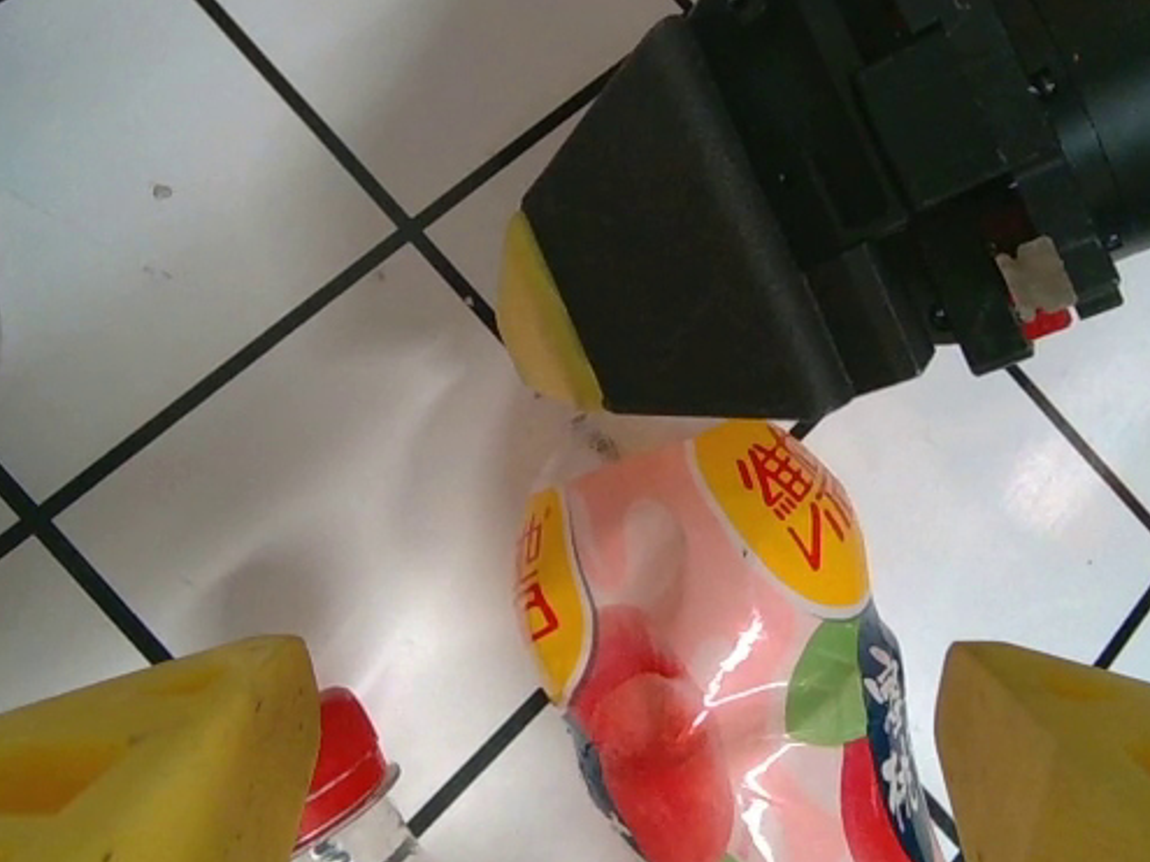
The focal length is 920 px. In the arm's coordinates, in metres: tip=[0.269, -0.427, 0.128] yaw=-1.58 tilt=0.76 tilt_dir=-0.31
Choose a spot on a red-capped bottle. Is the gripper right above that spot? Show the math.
Red-capped bottle: pixel (342, 774)
Spot straight below the gripper: (479, 632)
Gap right in the image ≈ -0.028 m
Gap up in the image ≈ -0.021 m
Image right, in the arm's axes = (cos(yaw), sin(yaw)) = (cos(-1.58), sin(-1.58)) = (-0.009, -1.000)
Image up, in the arm's axes = (-sin(yaw), cos(yaw)) = (1.000, -0.009)
Move = gap right · image right + gap up · image up = -0.028 · (-0.009, -1.000) + (-0.021) · (1.000, -0.009) = (-0.021, 0.028) m
Target = tip + move = (0.269, -0.427) + (-0.021, 0.028) = (0.248, -0.399) m
Length of the move = √((-0.021)² + 0.028²) = 0.035 m
Lined up (within 0.02 m)? 0.035 ≥ 0.02, so no
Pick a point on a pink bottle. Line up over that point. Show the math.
Pink bottle: pixel (712, 695)
Spot straight below the gripper: (479, 632)
Gap right in the image ≈ 0.030 m
Gap up in the image ≈ -0.007 m
Image right, in the arm's axes = (cos(yaw), sin(yaw)) = (cos(-1.58), sin(-1.58)) = (-0.009, -1.000)
Image up, in the arm's axes = (-sin(yaw), cos(yaw)) = (1.000, -0.009)
Move = gap right · image right + gap up · image up = 0.030 · (-0.009, -1.000) + (-0.007) · (1.000, -0.009) = (-0.007, -0.030) m
Target = tip + move = (0.269, -0.427) + (-0.007, -0.030) = (0.262, -0.457) m
Length of the move = √((-0.007)² + (-0.030)²) = 0.031 m
Lined up to begin with (within 0.02 m)? 0.031 ≥ 0.02, so no
